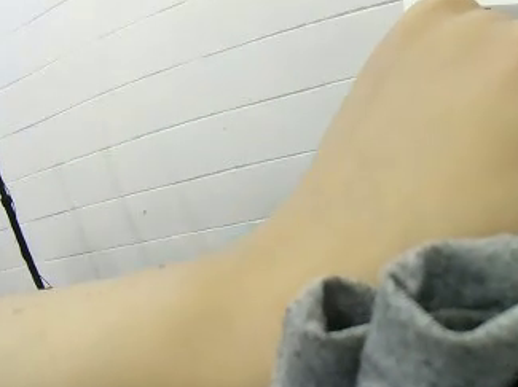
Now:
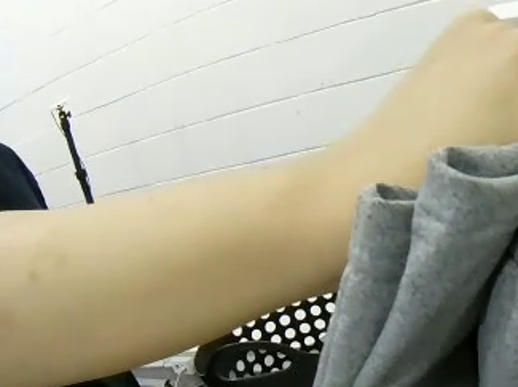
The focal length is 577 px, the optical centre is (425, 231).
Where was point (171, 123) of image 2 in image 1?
[96, 144]
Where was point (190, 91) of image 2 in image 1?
[114, 110]
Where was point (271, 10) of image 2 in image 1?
[197, 23]
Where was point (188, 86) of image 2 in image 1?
[113, 105]
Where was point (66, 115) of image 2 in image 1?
out of view
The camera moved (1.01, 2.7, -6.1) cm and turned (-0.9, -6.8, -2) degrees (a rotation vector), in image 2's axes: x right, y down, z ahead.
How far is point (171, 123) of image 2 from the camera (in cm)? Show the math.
Same point in image 1: (96, 144)
Lens distortion: too large to triangulate
Depth by eye ≈ 204.3 cm
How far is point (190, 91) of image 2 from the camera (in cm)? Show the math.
Same point in image 1: (114, 110)
Lens distortion: too large to triangulate
Depth by eye ≈ 197.1 cm
